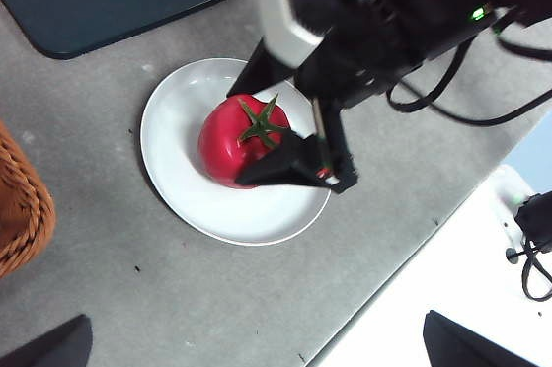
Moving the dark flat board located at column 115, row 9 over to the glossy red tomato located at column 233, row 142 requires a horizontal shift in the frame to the right.
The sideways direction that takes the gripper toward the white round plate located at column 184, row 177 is left.
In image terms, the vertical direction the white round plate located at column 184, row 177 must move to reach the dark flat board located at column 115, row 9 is up.
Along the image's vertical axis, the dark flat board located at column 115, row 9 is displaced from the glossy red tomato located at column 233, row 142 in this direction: up.
